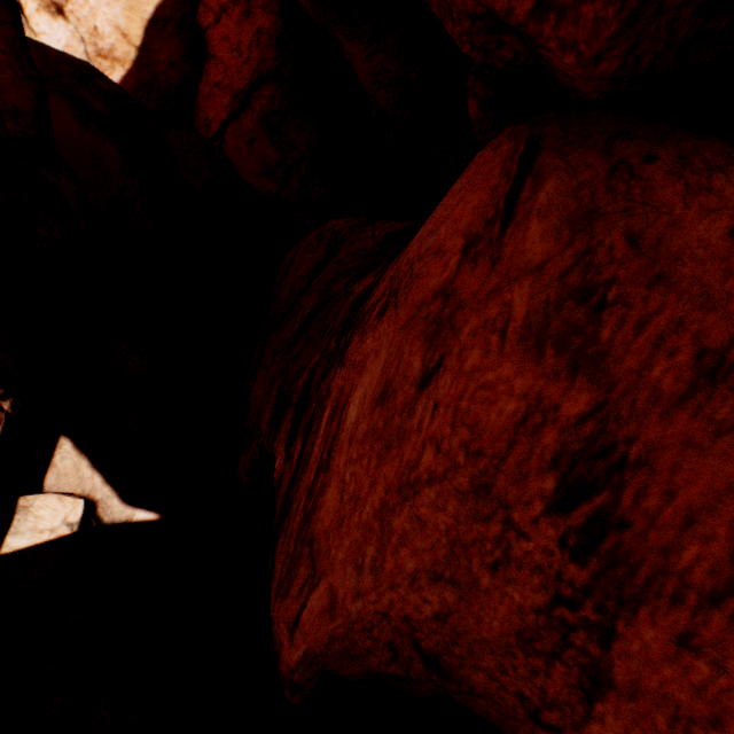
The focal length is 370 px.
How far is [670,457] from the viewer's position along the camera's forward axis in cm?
189

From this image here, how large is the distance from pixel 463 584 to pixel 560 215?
2.51 m

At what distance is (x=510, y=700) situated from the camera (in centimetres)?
225

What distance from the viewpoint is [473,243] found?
111 inches

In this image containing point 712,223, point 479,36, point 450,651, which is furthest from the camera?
point 450,651

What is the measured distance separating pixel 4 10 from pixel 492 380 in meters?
6.54

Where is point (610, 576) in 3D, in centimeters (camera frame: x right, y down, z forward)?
(125, 108, 189)

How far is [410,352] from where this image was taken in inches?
114

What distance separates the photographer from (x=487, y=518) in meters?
2.30

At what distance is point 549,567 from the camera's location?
206 centimetres

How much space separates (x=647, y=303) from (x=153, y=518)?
6.22 m

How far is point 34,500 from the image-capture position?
371 centimetres

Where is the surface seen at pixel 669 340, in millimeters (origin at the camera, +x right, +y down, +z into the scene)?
(1646, -147, 1999)

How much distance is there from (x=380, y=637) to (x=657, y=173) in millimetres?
3683

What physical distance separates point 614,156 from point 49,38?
70.5 feet

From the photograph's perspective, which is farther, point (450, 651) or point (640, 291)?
point (450, 651)

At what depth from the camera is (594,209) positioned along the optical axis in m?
2.36

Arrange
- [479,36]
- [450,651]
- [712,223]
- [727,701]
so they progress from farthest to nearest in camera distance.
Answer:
[450,651]
[479,36]
[712,223]
[727,701]

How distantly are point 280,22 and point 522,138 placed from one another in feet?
54.7

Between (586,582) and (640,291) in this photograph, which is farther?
(640,291)

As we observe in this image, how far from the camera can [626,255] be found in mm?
2182

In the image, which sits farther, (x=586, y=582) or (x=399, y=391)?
(x=399, y=391)

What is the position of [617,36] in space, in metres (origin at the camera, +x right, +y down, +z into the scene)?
(1.11, -1.46, 1.62)
